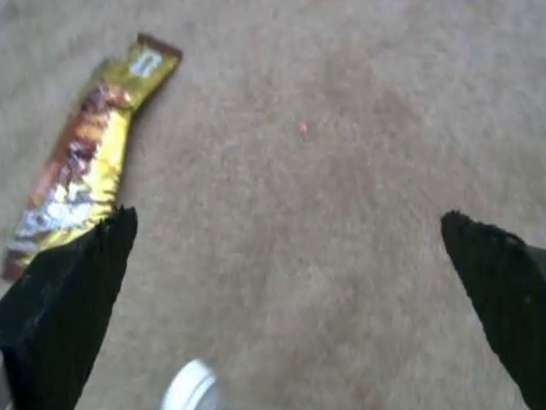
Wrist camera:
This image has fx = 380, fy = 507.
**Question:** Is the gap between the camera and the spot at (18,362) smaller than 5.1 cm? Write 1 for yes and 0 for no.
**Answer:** 0

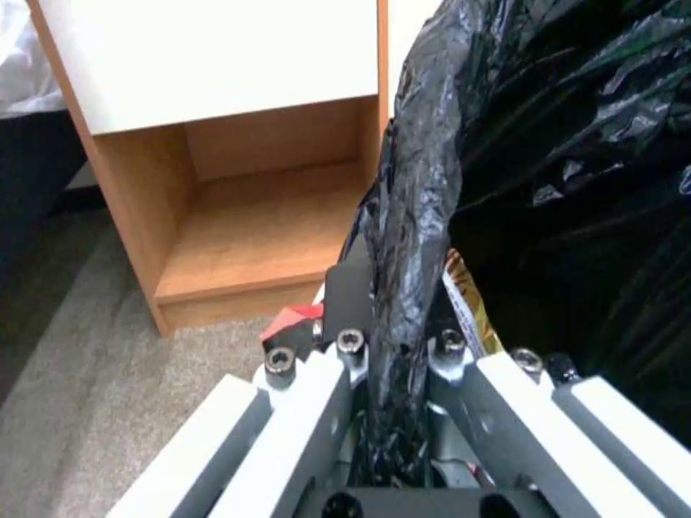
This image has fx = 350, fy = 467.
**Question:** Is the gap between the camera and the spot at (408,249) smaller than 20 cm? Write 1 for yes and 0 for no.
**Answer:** 1

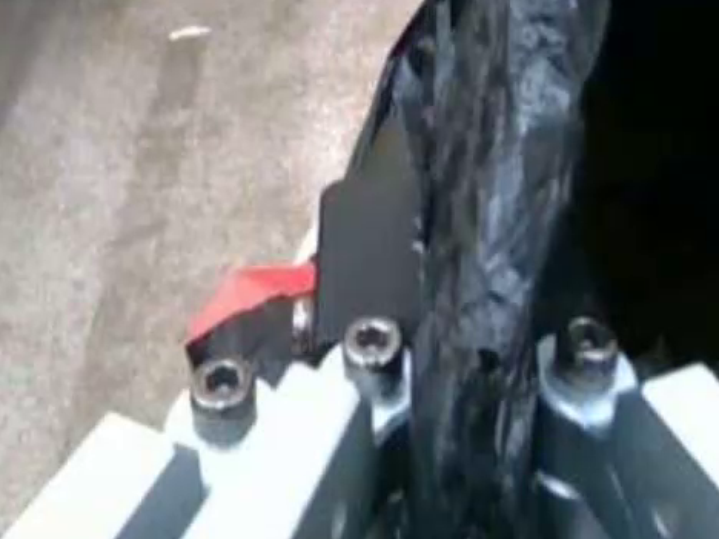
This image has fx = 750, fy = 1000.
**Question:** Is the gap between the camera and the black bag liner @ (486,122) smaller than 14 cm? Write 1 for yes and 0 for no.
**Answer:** 1

